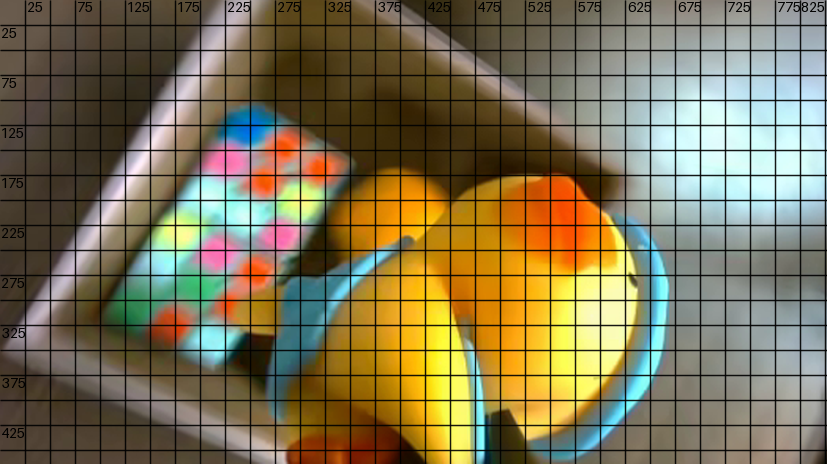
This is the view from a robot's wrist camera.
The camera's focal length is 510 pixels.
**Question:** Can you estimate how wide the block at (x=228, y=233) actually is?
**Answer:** 2.3 inches

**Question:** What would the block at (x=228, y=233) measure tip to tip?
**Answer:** 4.8 inches

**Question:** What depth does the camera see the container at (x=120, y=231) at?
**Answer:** 8.2 inches

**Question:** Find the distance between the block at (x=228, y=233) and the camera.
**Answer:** 9.6 inches

